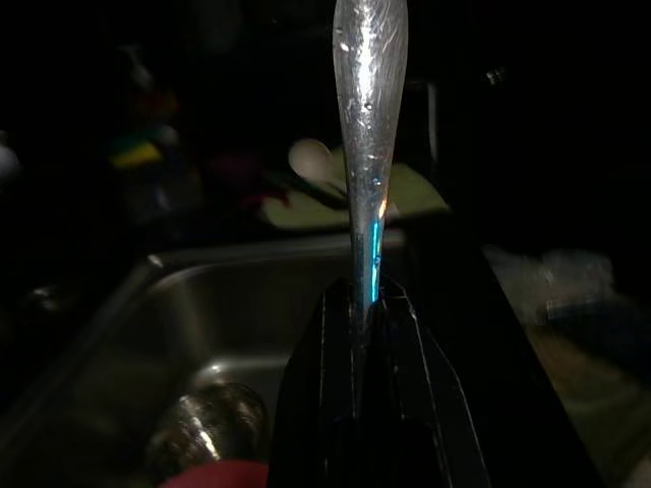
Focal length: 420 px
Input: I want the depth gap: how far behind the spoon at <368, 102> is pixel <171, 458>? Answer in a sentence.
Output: Pixel <171, 458> is farther by 37.5 cm.
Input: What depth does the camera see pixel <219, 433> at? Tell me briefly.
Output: Roughly 50.8 cm from the viewpoint.
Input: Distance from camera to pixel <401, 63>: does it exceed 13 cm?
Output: nope
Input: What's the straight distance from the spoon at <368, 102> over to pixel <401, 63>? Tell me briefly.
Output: 1.3 cm
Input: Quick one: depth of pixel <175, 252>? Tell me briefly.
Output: 60.8 cm from the camera.
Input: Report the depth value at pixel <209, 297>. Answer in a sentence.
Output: Its depth is about 59.1 cm.
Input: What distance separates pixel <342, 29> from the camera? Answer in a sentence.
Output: The depth is 9.8 cm.
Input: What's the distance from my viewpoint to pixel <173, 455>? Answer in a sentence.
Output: I'd estimate 47.6 cm.
